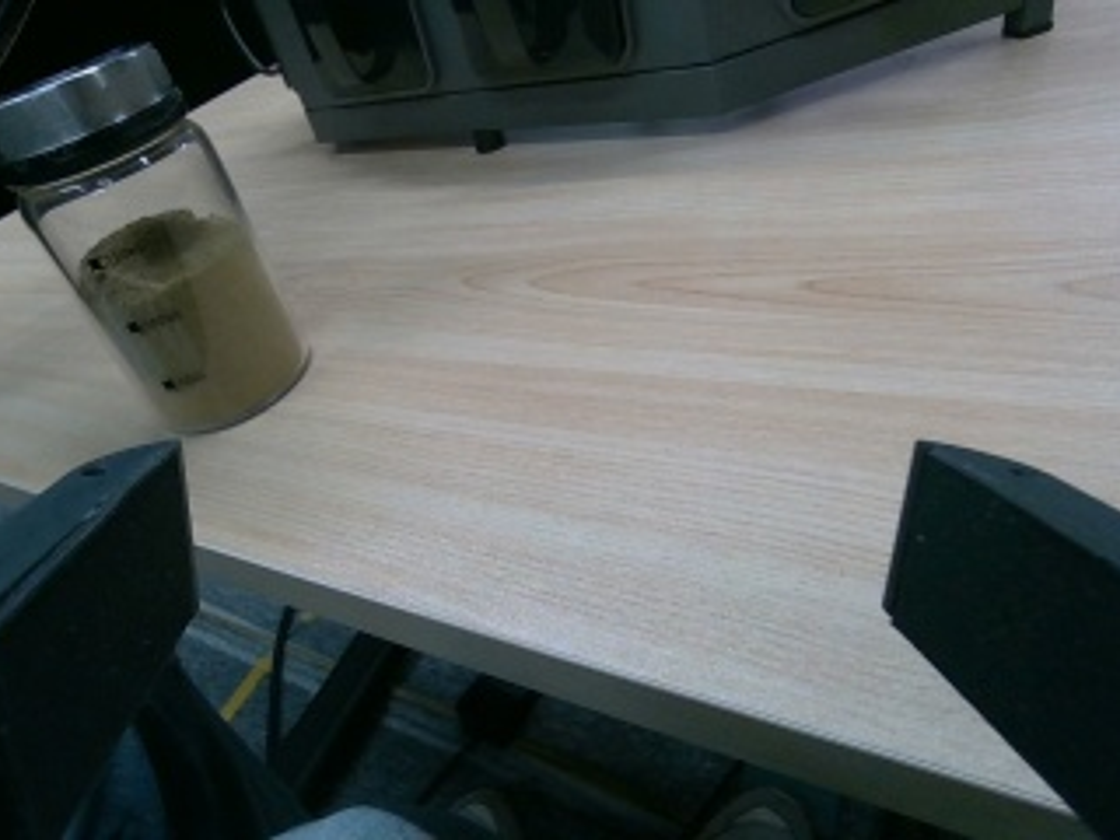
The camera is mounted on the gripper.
Q1. Can you tell how far the jar is from the camera, in cm?
A1. The jar sits about 17.2 cm away.

Q2. What's your best estimate of how long the jar is, in cm?
A2. 9.2 cm.

Q3. Tell me if the jar is wider than 10 cm. True or false?
A3. False

